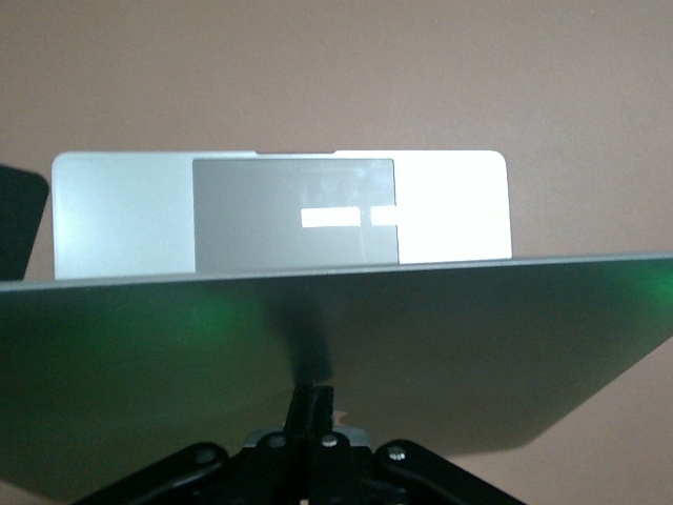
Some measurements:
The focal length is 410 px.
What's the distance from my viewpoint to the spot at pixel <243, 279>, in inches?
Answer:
4.3
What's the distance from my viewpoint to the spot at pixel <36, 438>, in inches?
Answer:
6.7
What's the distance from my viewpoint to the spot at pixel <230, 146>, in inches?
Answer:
10.8
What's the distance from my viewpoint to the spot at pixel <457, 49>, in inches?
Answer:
11.9
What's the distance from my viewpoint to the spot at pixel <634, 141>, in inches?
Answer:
12.6
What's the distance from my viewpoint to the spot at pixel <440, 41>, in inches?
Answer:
11.9
